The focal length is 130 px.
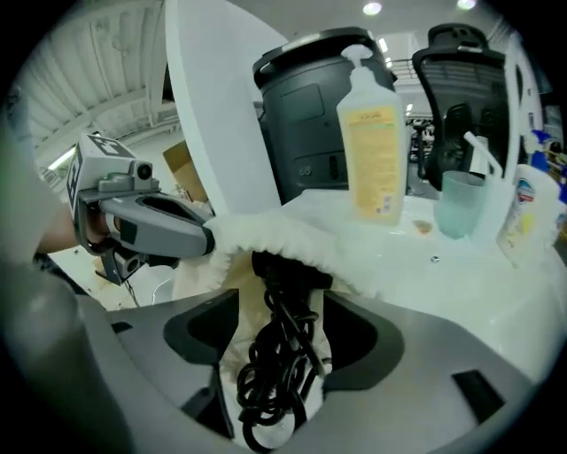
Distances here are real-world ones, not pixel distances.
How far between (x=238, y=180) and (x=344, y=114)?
385 millimetres

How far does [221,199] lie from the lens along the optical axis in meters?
0.440

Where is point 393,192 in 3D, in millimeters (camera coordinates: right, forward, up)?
(175, 173, 52)

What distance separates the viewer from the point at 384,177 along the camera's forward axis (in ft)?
0.558

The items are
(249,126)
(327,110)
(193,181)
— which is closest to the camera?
(327,110)

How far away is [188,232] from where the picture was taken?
0.081 meters

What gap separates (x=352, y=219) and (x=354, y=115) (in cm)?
18.4

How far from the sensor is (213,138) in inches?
13.81

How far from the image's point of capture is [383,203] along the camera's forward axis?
0.193 metres

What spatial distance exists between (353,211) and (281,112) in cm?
47.3

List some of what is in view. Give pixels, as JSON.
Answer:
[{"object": "cord", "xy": [275, 355]}]

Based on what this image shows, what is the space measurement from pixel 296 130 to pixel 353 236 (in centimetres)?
43.2

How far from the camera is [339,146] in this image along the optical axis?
0.398m

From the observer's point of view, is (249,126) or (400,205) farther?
(249,126)

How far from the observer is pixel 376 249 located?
22.0 centimetres

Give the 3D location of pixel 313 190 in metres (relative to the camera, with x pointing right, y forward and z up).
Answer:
(0.093, 0.398, 0.109)

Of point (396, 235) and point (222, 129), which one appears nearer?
point (396, 235)

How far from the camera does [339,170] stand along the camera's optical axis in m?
0.442
